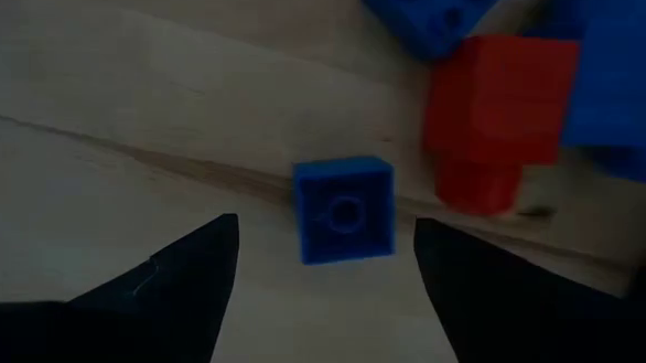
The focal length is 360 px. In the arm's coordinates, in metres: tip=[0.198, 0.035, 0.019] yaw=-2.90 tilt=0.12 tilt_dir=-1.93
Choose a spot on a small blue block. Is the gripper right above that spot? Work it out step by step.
Small blue block: at (345, 209)
Spot straight below the gripper: (325, 210)
Gap right in the image ≈ 0.008 m
Gap up in the image ≈ -0.001 m
Image right, in the arm's axes = (cos(yaw), sin(yaw)) = (cos(-2.90), sin(-2.90)) = (-0.971, -0.239)
Image up, in the arm's axes = (-sin(yaw), cos(yaw)) = (0.239, -0.971)
Move = gap right * image right + gap up * image up = 0.008 * (-0.971, -0.239) + (-0.001) * (0.239, -0.971) = (-0.008, -0.001) m
Goal = tip + move = (0.198, 0.035) + (-0.008, -0.001) = (0.190, 0.034) m
Distance to move = sqrt((-0.008)^2 + (-0.001)^2) = 0.008 m
Lined up (within 0.02 m)? 0.008 < 0.02, so yes
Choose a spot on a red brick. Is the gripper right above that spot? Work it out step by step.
Red brick: at (497, 110)
Spot straight below the gripper: (325, 210)
Gap right in the image ≈ 0.053 m
Gap up in the image ≈ 0.033 m
Image right, in the arm's axes = (cos(yaw), sin(yaw)) = (cos(-2.90), sin(-2.90)) = (-0.971, -0.239)
Image up, in the arm's axes = (-sin(yaw), cos(yaw)) = (0.239, -0.971)
Move = gap right * image right + gap up * image up = 0.053 * (-0.971, -0.239) + 0.033 * (0.239, -0.971) = (-0.044, -0.045) m
Goal = tip + move = (0.198, 0.035) + (-0.044, -0.045) = (0.154, -0.010) m
Distance to move = sqrt((-0.044)^2 + (-0.045)^2) = 0.063 m
Lined up (within 0.02 m)? 0.063 >= 0.02, so no
